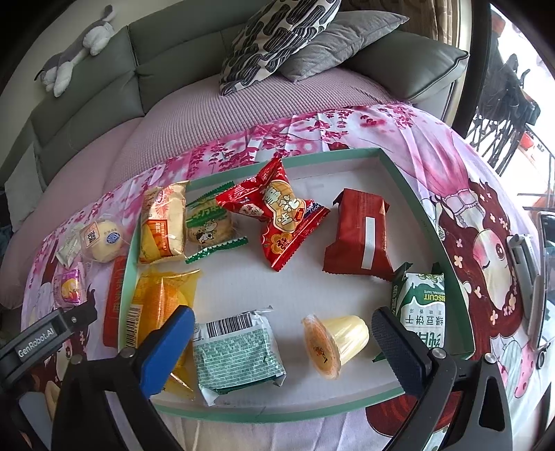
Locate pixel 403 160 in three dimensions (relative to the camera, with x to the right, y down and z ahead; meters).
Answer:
(0.160, -0.110, 0.230)

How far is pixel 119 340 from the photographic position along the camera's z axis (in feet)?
0.44

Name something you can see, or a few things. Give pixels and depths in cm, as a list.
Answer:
- jelly cup [334,341]: 11.0 cm
- green-rimmed tray [360,173]: 22.3 cm
- green checked pack [239,353]: 12.4 cm
- red crinkly bag [278,212]: 15.7 cm

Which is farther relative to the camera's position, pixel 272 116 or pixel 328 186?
pixel 272 116

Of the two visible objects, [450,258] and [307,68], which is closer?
[450,258]

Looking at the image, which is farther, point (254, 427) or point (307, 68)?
point (307, 68)

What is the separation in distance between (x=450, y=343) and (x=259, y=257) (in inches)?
7.32

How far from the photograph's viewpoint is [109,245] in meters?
0.20

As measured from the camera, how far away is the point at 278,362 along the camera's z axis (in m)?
0.12

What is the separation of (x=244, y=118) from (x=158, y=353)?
0.38m

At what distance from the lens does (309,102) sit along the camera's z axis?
13.13 inches

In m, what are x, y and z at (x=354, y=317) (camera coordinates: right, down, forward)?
(0.047, 0.046, 0.126)

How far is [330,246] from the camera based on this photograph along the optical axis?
0.542ft

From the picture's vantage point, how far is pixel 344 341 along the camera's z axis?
111 mm

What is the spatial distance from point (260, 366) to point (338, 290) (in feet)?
0.28

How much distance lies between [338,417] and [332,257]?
12.8cm

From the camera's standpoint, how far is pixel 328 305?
6.30 inches

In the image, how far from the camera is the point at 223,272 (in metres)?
0.19
